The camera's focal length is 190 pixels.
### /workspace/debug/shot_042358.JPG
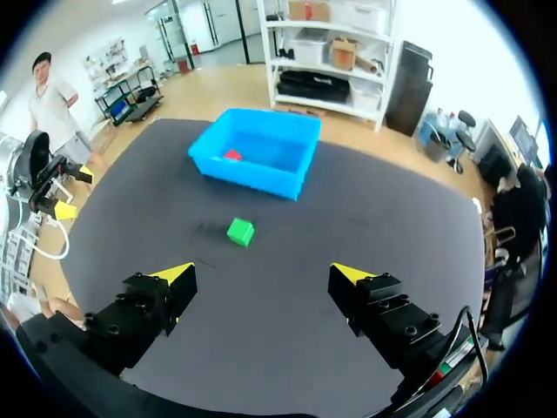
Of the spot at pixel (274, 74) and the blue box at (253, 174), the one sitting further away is the spot at pixel (274, 74).
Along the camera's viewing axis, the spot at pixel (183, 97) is 224.2 centimeters out.
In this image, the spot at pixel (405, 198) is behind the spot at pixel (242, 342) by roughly 9.6 centimeters.
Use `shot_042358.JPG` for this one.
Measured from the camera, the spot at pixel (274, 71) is 152.4 centimeters away.
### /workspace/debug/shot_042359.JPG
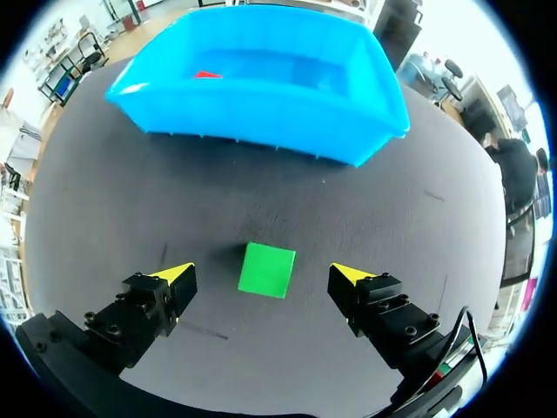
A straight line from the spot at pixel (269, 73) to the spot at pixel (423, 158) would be 20.3 centimeters long.
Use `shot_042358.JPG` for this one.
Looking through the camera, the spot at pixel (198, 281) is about 27.0 centimeters away.
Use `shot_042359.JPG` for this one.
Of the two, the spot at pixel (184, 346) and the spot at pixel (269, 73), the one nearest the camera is the spot at pixel (184, 346).
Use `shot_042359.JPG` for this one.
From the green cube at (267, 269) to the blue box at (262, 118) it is 9.5 centimeters.
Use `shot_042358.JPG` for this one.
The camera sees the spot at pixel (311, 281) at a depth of 25.6 centimeters.
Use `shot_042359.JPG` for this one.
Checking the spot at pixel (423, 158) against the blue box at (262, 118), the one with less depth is the blue box at (262, 118).
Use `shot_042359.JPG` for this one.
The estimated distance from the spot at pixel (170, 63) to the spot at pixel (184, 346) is 29.0 centimeters.
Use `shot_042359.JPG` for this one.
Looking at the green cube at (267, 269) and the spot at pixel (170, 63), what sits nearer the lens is the green cube at (267, 269).
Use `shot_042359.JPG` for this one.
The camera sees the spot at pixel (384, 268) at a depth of 13.0 centimeters.
